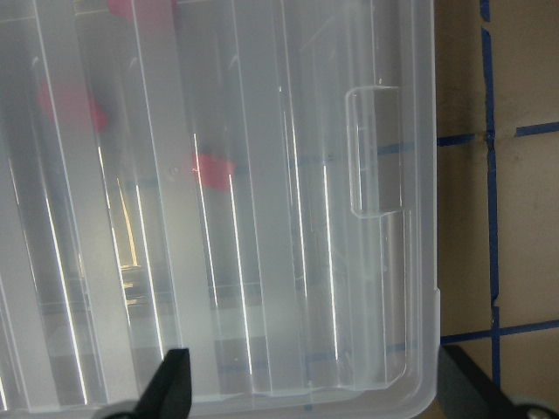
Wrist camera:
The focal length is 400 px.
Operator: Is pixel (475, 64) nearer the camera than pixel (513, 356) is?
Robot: Yes
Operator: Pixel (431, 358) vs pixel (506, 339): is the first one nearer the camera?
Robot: Yes
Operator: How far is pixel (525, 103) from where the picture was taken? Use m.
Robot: 0.44 m
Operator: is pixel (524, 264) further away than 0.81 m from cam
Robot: No
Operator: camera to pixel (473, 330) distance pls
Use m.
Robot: 0.49 m
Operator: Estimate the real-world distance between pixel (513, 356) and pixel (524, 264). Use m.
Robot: 0.12 m
